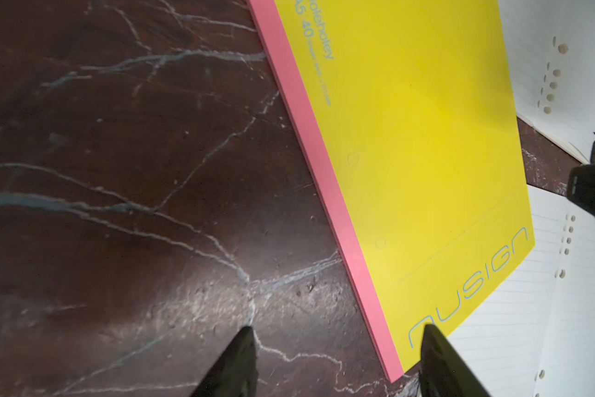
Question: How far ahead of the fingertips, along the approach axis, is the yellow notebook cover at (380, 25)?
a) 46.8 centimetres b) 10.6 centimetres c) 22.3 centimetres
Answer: b

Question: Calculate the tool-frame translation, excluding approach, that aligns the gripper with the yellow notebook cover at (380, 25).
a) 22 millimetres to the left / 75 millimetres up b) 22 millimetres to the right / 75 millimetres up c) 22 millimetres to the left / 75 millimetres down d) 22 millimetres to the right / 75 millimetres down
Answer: b

